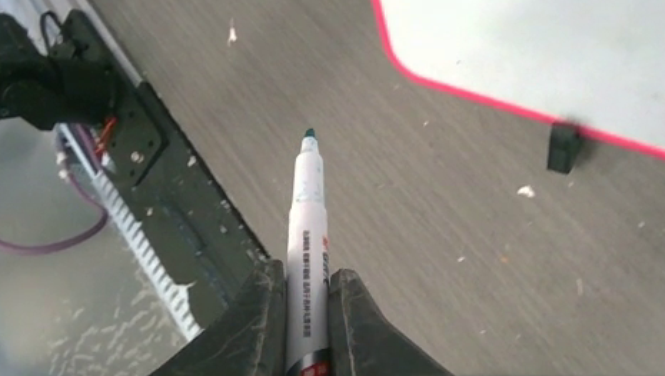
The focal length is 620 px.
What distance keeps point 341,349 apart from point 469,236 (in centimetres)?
32.6

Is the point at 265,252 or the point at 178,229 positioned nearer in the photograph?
the point at 265,252

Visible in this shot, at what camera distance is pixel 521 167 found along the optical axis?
1.280ft

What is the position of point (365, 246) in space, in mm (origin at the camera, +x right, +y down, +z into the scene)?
(24, 43, 458)

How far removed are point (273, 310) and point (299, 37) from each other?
39.7 cm

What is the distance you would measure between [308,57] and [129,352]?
13.87 inches

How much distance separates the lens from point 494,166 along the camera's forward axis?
1.312ft

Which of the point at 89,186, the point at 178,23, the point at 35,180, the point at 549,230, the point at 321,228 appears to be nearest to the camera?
the point at 321,228

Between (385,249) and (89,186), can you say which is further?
(89,186)

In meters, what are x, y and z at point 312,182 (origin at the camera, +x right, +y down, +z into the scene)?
(-0.005, -0.001, 0.160)

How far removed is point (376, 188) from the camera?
451 millimetres

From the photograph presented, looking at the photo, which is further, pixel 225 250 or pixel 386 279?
pixel 225 250

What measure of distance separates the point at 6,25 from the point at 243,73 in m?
0.205

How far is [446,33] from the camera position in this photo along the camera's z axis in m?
0.356

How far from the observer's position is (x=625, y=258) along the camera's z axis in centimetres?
35.7

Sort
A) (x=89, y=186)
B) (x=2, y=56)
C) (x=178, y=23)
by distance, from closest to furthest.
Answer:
(x=2, y=56), (x=178, y=23), (x=89, y=186)

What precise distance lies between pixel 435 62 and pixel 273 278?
0.276 meters

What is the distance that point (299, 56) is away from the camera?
1.595ft

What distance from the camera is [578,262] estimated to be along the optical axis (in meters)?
0.372

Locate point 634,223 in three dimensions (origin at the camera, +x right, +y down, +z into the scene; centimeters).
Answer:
(17.2, 2.0, 35.4)

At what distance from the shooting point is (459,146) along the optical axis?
16.27 inches

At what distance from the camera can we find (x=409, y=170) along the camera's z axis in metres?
0.435

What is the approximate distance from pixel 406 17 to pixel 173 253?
1.063ft
